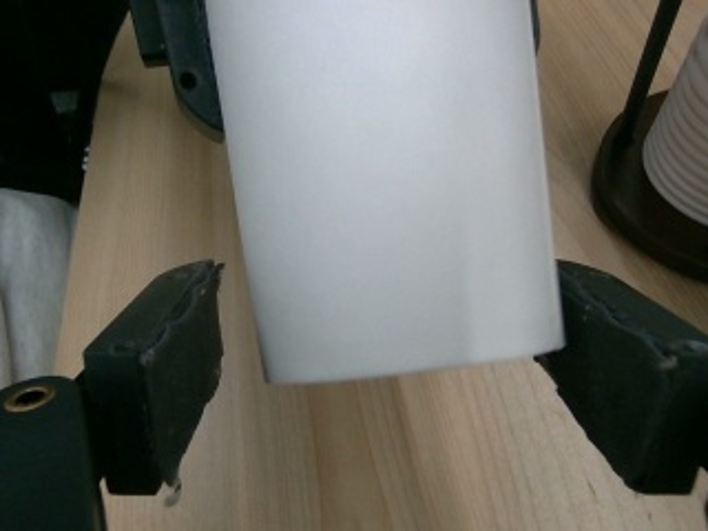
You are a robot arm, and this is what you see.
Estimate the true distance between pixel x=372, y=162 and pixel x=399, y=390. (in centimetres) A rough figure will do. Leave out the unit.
13

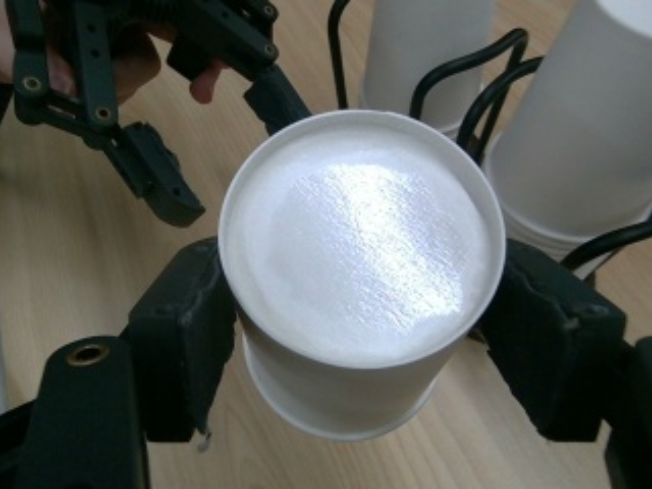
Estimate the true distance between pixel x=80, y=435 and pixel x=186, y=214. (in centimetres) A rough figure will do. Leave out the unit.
12

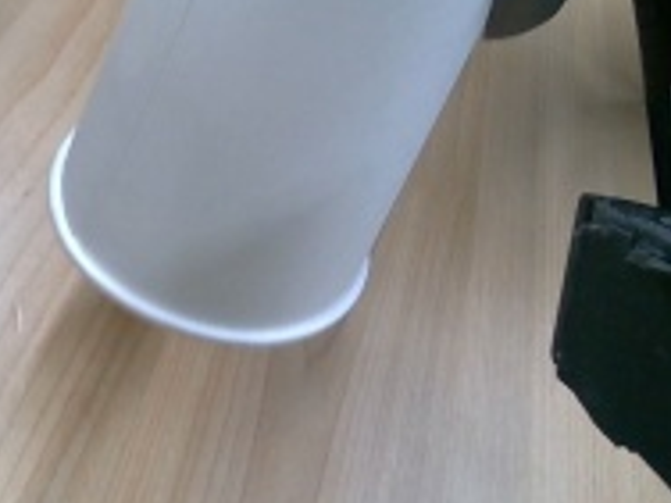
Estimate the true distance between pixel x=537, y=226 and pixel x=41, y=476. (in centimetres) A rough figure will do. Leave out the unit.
20

